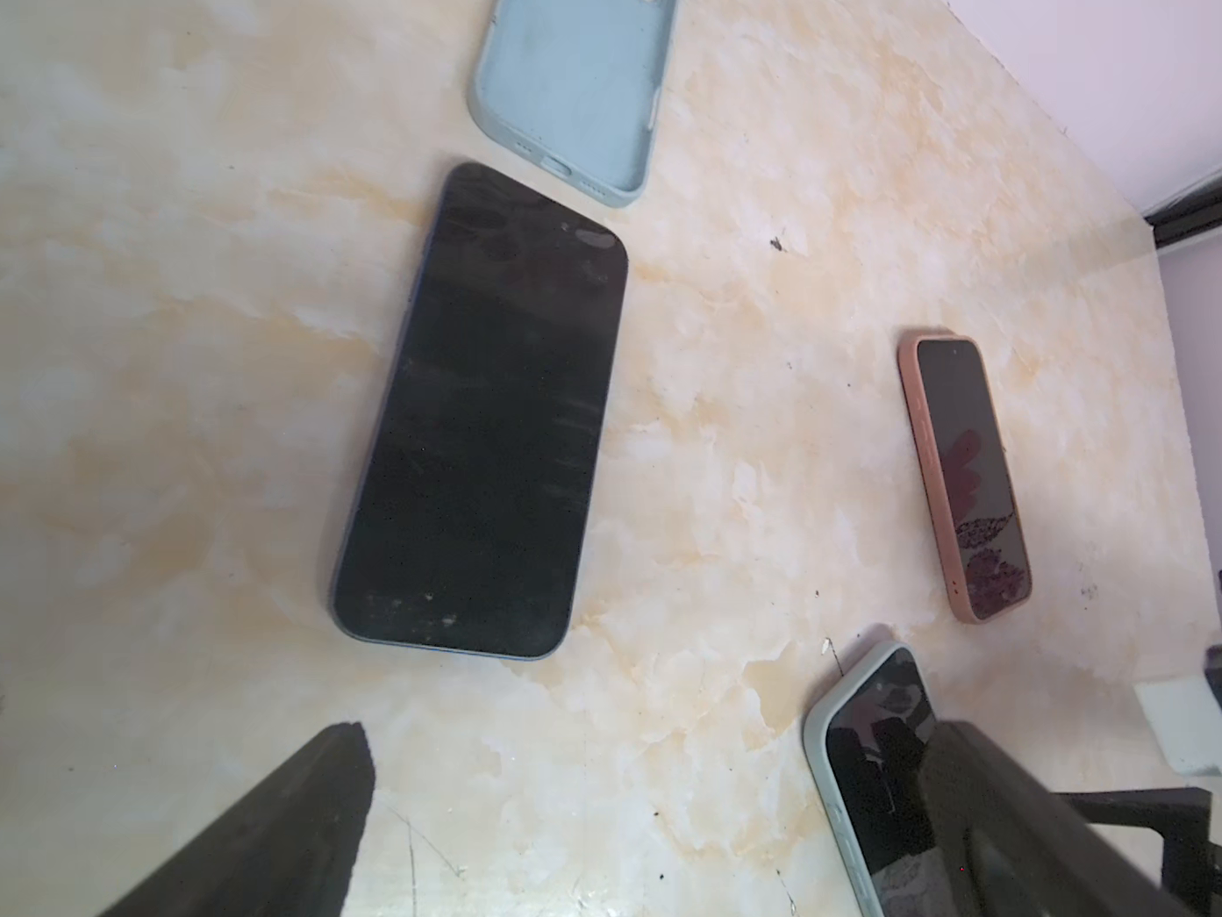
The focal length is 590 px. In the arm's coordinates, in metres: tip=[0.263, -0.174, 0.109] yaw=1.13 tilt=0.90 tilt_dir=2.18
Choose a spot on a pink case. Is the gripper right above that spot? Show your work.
Pink case: at (966, 478)
Where the gripper would land: (458, 692)
Gap right in the image ≈ 0.272 m
Gap up in the image ≈ 0.084 m
Image right, in the arm's axes = (cos(yaw), sin(yaw)) = (cos(1.13), sin(1.13)) = (0.427, 0.904)
Image up, in the arm's axes = (-sin(yaw), cos(yaw)) = (-0.904, 0.427)
Move = gap right × image right + gap up × image up = 0.272 × (0.427, 0.904) + 0.084 × (-0.904, 0.427) = (0.040, 0.282) m
Goal = tip + move = (0.263, -0.174) + (0.040, 0.282) = (0.303, 0.108) m
Length of the move = √(0.040² + 0.282²) = 0.285 m
Lined up (within 0.02 m)? 0.285 ≥ 0.02, so no
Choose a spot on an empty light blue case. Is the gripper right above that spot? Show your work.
Empty light blue case: at (577, 60)
Where the gripper would land: (458, 692)
Gap right in the image ≈ 0.030 m
Gap up in the image ≈ 0.227 m
Image right, in the arm's axes = (cos(yaw), sin(yaw)) = (cos(1.13), sin(1.13)) = (0.427, 0.904)
Image up, in the arm's axes = (-sin(yaw), cos(yaw)) = (-0.904, 0.427)
Move = gap right × image right + gap up × image up = 0.030 × (0.427, 0.904) + 0.227 × (-0.904, 0.427) = (-0.192, 0.124) m
Goal = tip + move = (0.263, -0.174) + (-0.192, 0.124) = (0.071, -0.050) m
Length of the move = √((-0.192)² + 0.124²) = 0.229 m
Lined up (within 0.02 m)? 0.229 ≥ 0.02, so no
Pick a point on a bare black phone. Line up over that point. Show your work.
Bare black phone: at (481, 415)
Where the gripper would land: (458, 692)
Gap right in the image ≈ -0.001 m
Gap up in the image ≈ 0.078 m
Image right, in the arm's axes = (cos(yaw), sin(yaw)) = (cos(1.13), sin(1.13)) = (0.427, 0.904)
Image up, in the arm's axes = (-sin(yaw), cos(yaw)) = (-0.904, 0.427)
Move = gap right × image right + gap up × image up = -0.001 × (0.427, 0.904) + 0.078 × (-0.904, 0.427) = (-0.071, 0.032) m
Goal = tip + move = (0.263, -0.174) + (-0.071, 0.032) = (0.192, -0.142) m
Length of the move = √((-0.071)² + 0.032²) = 0.078 m
Lined up to begin with (within 0.02 m)? 0.078 ≥ 0.02, so no
